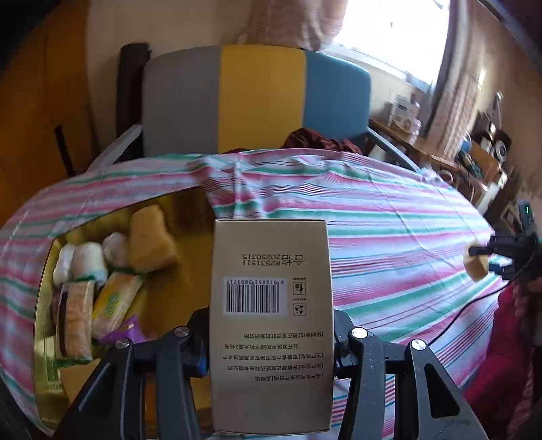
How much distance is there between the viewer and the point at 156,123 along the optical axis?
742 millimetres

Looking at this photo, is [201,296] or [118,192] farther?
[118,192]

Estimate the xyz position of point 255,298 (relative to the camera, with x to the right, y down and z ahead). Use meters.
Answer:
(-0.005, 0.025, 0.081)

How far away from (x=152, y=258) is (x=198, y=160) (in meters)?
0.28

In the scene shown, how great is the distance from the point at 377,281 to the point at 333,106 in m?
0.88

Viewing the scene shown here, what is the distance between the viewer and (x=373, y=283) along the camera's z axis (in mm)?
256

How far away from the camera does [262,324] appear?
0.08 metres

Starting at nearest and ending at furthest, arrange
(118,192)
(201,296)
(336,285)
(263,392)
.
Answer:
(263,392) → (201,296) → (336,285) → (118,192)

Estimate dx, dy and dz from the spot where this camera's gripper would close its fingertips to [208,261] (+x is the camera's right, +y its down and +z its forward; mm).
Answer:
(-77, -3, 126)

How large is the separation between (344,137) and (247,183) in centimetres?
77.6

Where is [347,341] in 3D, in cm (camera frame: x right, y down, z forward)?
(3.4, 4.6, 7.8)

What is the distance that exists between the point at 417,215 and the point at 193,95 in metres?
0.93

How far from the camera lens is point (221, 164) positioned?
417 mm

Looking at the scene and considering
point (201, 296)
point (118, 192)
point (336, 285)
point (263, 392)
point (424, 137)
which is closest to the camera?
point (263, 392)

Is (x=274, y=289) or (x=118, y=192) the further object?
(x=118, y=192)

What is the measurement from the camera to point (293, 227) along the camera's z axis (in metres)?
0.09

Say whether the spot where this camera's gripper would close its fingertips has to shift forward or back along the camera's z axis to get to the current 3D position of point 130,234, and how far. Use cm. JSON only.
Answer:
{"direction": "forward", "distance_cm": 8.3}

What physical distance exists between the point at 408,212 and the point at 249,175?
36.7 cm

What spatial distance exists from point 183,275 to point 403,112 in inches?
54.34

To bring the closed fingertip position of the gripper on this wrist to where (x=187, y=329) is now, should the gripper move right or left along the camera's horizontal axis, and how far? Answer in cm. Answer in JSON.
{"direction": "left", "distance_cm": 3.6}

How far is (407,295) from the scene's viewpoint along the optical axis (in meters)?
0.24

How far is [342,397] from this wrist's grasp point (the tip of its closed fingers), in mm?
146

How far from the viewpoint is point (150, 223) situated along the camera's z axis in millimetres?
223

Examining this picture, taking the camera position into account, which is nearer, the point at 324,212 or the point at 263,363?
the point at 263,363

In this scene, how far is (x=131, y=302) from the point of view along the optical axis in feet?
0.65

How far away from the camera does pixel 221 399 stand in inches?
2.45

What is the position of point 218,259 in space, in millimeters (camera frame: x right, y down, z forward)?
(-22, 10, 86)
